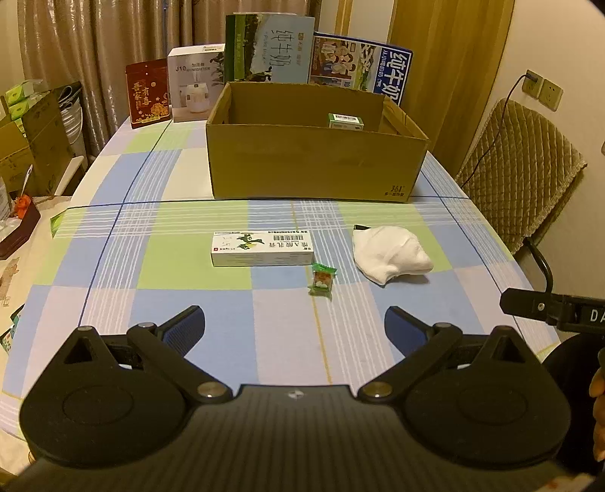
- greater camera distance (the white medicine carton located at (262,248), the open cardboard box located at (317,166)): open cardboard box
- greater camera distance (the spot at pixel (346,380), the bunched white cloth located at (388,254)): bunched white cloth located at (388,254)
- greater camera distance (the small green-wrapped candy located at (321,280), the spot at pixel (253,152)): spot at pixel (253,152)
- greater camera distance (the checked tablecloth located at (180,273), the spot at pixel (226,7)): spot at pixel (226,7)
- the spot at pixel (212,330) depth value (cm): 28.1
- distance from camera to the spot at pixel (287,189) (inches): 17.1
